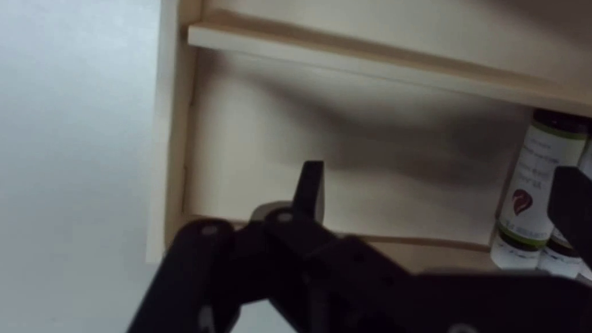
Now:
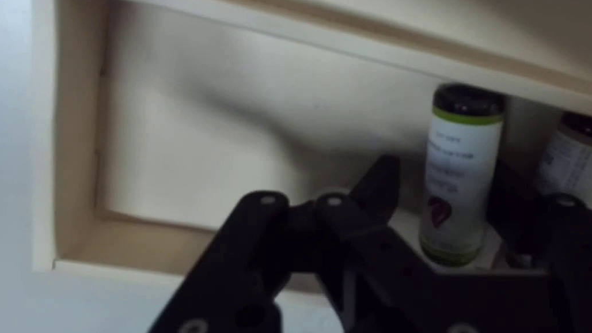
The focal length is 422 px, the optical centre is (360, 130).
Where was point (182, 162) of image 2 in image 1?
[254, 173]
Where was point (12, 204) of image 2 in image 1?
[119, 214]
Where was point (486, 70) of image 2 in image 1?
[498, 85]
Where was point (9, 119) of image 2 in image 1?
[120, 146]
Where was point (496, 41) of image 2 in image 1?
[504, 59]
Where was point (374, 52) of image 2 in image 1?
[408, 76]
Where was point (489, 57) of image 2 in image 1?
[499, 73]
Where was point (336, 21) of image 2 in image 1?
[375, 52]
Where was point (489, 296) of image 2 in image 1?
on the gripper
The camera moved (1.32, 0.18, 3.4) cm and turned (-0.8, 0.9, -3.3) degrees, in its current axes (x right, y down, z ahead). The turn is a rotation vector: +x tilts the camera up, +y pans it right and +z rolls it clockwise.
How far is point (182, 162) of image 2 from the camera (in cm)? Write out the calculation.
Same point in image 1: (254, 173)
Lens distortion: small
Corrected for the turn = (254, 173) rotated by (0.8, -0.9, 3.3) degrees = (245, 161)
Shift in x = 245 - 182 = 63 px
Pixels from centre = 245 - 360 = -115 px
Depth = (focal length * move right - pixels from centre * move ahead) / shift = (422 * 1.32 - (-115) * 3.4) / 63 = (557.04 - (-391)) / 63 = 948.04 / 63 = 15.0 cm
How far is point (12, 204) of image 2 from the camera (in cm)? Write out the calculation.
Same point in image 1: (119, 214)
Lens distortion: small
Corrected for the turn = (119, 214) rotated by (0.8, -0.9, 3.3) degrees = (106, 194)
Shift in x = 106 - 12 = 94 px
Pixels from centre = 106 - 360 = -254 px
Depth = (focal length * move right - pixels from centre * move ahead) / shift = (422 * 1.32 - (-254) * 3.4) / 94 = (557.04 - (-863.6)) / 94 = 1420.64 / 94 = 15.1 cm
